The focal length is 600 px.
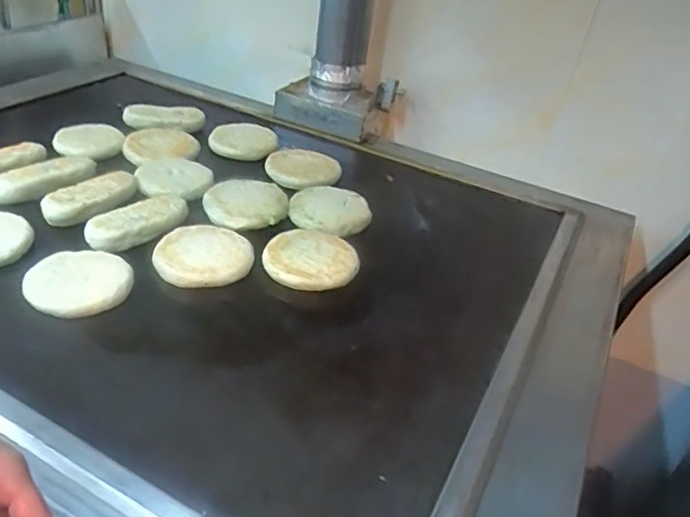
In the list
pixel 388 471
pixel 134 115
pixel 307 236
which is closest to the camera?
pixel 388 471

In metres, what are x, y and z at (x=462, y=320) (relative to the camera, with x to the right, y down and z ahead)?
(0.143, 0.075, 0.737)

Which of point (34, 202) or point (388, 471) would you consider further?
point (34, 202)

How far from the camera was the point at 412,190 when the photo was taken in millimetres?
1041

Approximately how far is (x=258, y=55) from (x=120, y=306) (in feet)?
2.971

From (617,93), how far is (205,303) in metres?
0.880

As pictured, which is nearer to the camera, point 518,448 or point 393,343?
point 518,448

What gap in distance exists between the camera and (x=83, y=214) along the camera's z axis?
0.808 metres

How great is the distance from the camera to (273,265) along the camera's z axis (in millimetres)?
754

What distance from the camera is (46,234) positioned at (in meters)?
0.795

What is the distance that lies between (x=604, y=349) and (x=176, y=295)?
524 millimetres

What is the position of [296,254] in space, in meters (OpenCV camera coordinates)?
(-0.063, -0.005, 0.773)

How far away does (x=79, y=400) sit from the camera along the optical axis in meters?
0.550

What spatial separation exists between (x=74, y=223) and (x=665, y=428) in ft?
4.312

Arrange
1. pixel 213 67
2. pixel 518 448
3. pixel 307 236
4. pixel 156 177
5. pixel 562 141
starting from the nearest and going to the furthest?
pixel 518 448 < pixel 307 236 < pixel 156 177 < pixel 562 141 < pixel 213 67

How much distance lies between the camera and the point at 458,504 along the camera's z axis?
52.0 centimetres

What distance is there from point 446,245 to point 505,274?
0.333ft

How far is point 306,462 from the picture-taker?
21.29 inches

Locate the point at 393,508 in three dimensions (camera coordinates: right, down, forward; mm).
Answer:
(40, 210, 505)

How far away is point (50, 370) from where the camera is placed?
0.577m

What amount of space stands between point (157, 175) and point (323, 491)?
1.985 feet

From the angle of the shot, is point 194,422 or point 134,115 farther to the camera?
point 134,115

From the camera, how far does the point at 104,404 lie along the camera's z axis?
1.813ft
